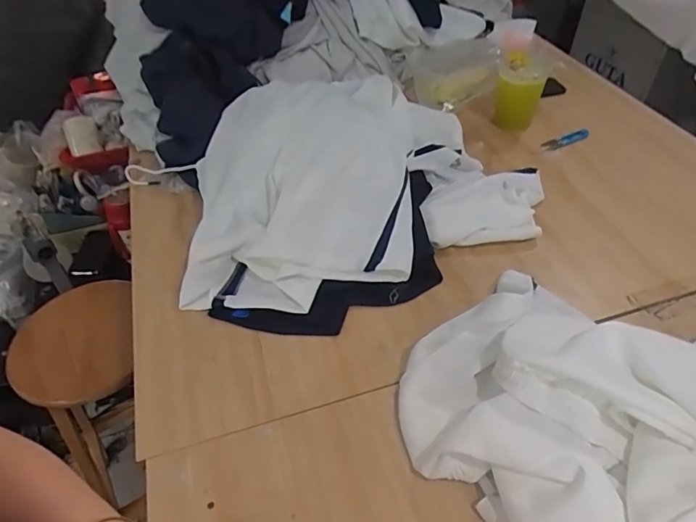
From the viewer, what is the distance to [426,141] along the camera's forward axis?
0.905 metres

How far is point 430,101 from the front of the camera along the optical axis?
121.4cm

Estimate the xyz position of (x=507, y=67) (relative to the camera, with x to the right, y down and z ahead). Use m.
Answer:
(0.337, -0.409, 1.038)

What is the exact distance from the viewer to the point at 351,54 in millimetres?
1140

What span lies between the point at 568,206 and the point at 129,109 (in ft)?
3.159

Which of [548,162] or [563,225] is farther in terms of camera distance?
[548,162]

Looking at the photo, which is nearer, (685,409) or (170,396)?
(685,409)

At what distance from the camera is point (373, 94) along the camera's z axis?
871 millimetres

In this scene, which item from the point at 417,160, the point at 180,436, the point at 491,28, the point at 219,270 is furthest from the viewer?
the point at 491,28

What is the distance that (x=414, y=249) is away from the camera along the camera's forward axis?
0.794 m

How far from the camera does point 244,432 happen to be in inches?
24.78

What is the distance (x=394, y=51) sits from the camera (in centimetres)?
119.0

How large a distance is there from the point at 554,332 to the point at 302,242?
38.0 centimetres

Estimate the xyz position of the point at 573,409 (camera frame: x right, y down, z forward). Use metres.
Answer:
(0.264, 0.174, 0.576)

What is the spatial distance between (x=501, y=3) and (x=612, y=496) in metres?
1.513

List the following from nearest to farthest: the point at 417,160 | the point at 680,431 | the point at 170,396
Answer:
the point at 680,431
the point at 170,396
the point at 417,160

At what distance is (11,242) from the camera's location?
1476 mm

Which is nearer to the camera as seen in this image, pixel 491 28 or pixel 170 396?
pixel 170 396

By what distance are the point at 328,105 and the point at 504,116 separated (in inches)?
16.98

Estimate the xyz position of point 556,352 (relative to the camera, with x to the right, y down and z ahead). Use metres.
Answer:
(0.251, 0.111, 0.593)

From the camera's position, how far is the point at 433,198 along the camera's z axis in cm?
88.6

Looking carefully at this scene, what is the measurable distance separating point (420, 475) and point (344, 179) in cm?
44.6

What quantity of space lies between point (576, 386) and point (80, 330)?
86.7cm
